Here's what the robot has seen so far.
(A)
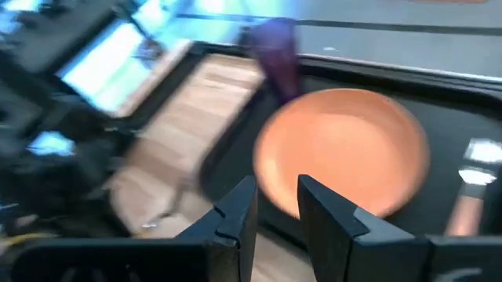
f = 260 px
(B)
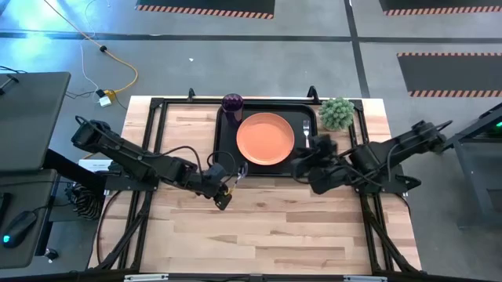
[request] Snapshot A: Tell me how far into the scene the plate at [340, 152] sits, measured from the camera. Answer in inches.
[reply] 16.9 inches
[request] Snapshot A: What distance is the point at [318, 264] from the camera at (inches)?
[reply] 3.2 inches
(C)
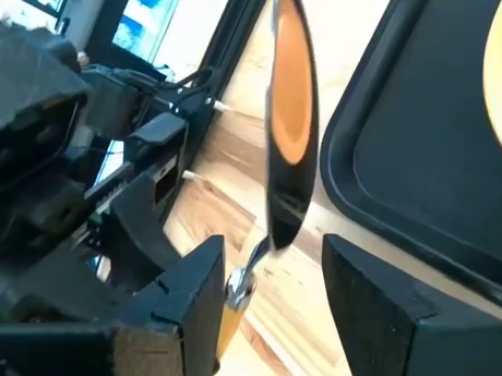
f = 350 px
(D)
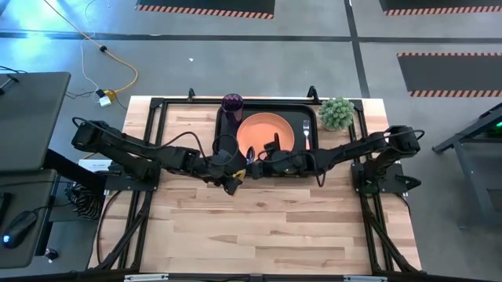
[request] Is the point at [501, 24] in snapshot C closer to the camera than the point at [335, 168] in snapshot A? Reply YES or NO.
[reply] YES
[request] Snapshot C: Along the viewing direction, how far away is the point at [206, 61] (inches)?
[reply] 21.1 inches
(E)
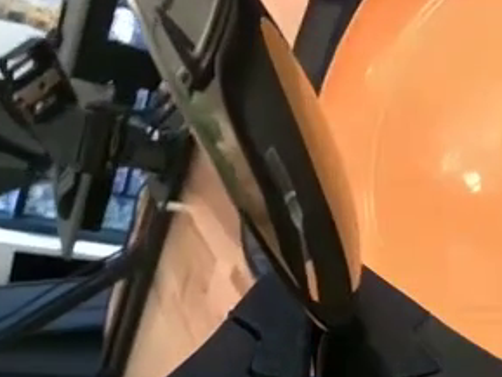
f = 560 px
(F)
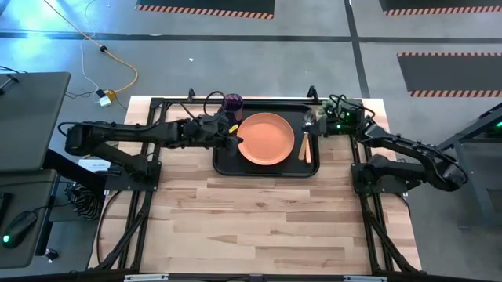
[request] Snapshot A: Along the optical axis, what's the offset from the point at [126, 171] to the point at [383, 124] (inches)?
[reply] -6.6 inches
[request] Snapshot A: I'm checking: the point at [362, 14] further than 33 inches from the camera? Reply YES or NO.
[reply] YES
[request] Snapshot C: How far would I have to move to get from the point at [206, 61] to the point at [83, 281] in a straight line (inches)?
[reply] 18.3 inches
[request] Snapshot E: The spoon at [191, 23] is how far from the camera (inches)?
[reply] 2.6 inches
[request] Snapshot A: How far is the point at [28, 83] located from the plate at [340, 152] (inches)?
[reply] 22.4 inches
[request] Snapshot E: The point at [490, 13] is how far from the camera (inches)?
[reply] 11.7 inches
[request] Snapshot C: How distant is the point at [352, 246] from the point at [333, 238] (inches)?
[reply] 0.3 inches
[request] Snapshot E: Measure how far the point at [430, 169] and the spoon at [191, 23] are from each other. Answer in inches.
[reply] 10.9 inches
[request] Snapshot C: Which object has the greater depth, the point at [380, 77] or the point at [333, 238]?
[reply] the point at [380, 77]
